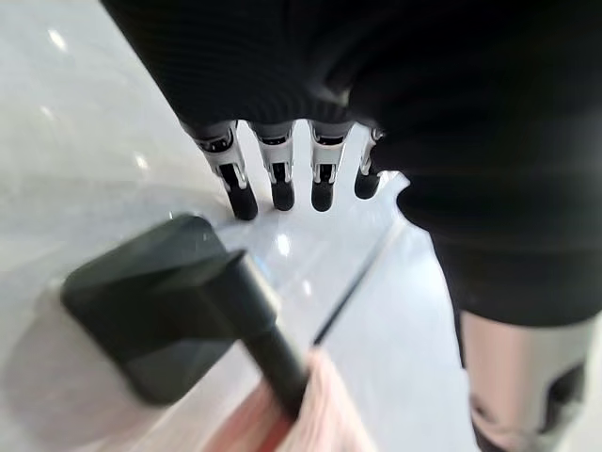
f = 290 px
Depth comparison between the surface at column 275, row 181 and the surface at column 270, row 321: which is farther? Probably the surface at column 275, row 181.
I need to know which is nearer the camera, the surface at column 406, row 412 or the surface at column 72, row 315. It looks like the surface at column 72, row 315 is nearer.
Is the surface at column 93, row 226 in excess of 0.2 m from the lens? No
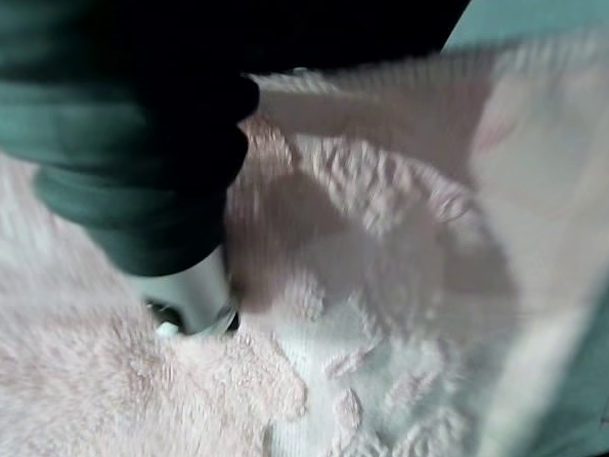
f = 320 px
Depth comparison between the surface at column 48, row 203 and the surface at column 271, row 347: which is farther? Probably the surface at column 271, row 347.
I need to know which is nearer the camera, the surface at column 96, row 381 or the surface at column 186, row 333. It looks like the surface at column 186, row 333 is nearer.
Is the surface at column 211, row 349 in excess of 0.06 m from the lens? Yes
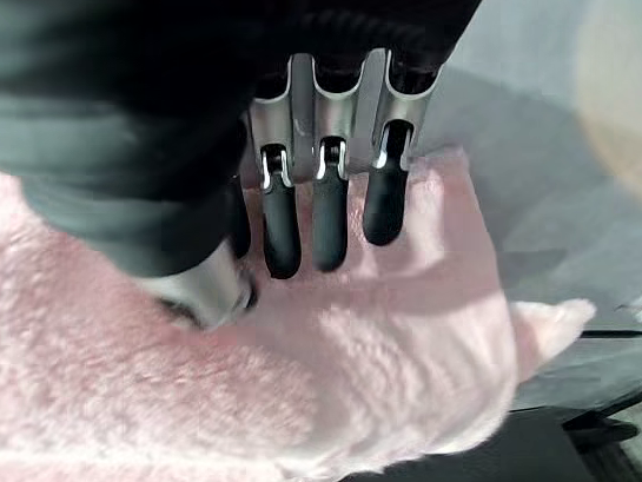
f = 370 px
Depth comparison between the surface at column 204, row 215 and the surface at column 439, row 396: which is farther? Probably the surface at column 439, row 396.
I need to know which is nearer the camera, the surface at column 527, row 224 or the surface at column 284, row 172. It looks like the surface at column 284, row 172 is nearer.
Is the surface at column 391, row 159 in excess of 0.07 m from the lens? Yes
